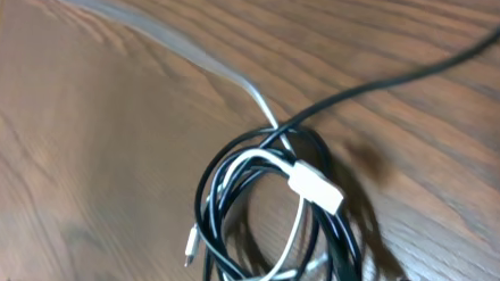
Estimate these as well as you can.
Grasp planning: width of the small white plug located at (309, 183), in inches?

0.5 in

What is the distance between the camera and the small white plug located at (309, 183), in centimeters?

17.4 cm

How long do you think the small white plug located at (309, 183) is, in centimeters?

2.9 cm

